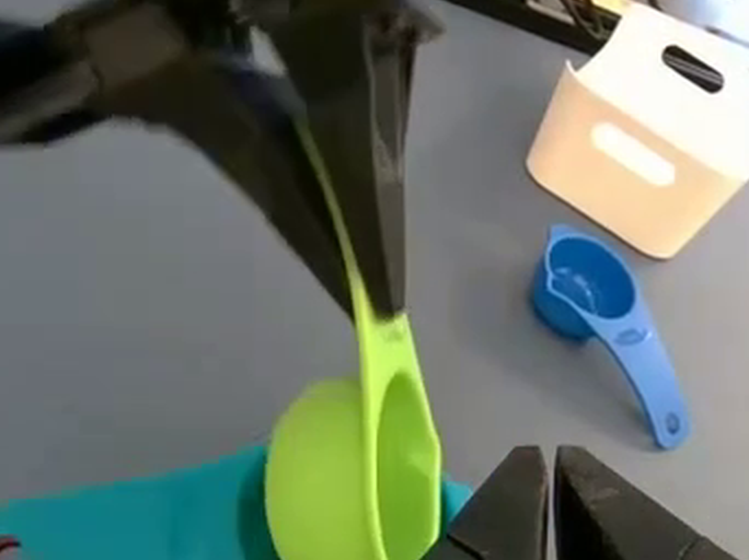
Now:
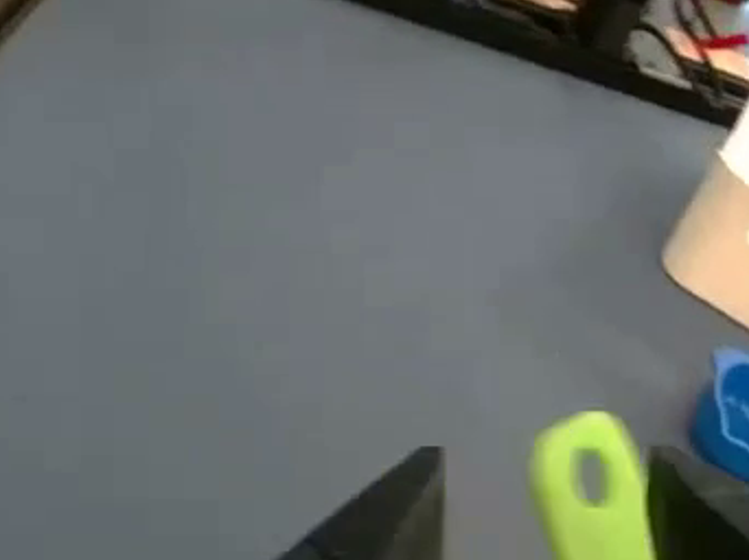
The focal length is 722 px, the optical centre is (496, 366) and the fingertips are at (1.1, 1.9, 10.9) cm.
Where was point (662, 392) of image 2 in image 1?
[509, 263]
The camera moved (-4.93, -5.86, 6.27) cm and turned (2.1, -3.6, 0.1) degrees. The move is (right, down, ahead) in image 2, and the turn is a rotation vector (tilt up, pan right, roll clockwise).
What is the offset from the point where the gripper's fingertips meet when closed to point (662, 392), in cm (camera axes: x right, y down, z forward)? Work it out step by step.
In image 1: (509, 263)
Lens distortion: small
With the camera's turn undone = (509, 263) rotated by (-2.1, 3.6, -0.1) degrees = (554, 290)
Disparity in x = 554 − 662 = -108 px
Pixels from centre = 554 − 496 = 58 px
Depth = (focal length × move right − pixels from centre × move ahead) / disparity = (722 × (-4.93) − 58 × 6.27) / (-108) = (-3559.46 − 363.66) / (-108) = -3923.12 / (-108) = 36.3 cm
Right of the camera = (x − centre x) × depth / focal length = (662 − 496) × 36.3 / 722 = 8.3 cm
Down from the camera = (y − centre y) × depth / focal length = (392 − 366) × 36.3 / 722 = 1.3 cm
Offset = (right, down, depth) − fingertips = (8.3, 1.3, 36.3) − (1.1, 1.9, 10.9) = (7.2, -0.6, 25.4) cm
Would closing now pinch that exact spot? no
